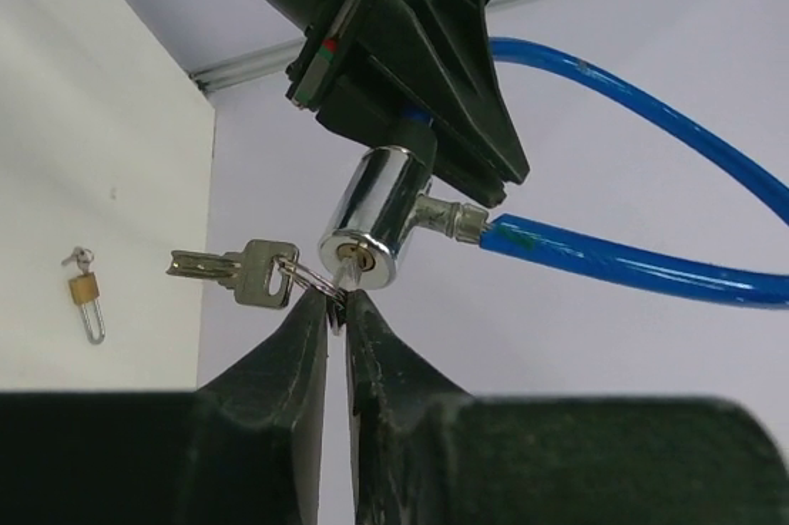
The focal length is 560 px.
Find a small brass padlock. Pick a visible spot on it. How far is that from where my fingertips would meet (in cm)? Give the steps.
Where the fingertips would meet: at (335, 303), depth ≈ 14.9 cm
Small brass padlock: at (84, 288), depth ≈ 55.5 cm
Ahead = object depth - fingertip depth = 55.5 - 14.9 = 40.6 cm
Right of the fingertips ≈ -25.3 cm
Down from the fingertips ≈ 3.5 cm
Total distance = √(ahead² + right² + down²) = √(40.6² + (-25.3)² + 3.5²) = 48.0 cm
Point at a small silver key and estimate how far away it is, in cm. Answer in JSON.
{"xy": [245, 271], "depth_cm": 13.8}
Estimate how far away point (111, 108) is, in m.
0.669
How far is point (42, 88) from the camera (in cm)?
56.3
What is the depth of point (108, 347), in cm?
58.9
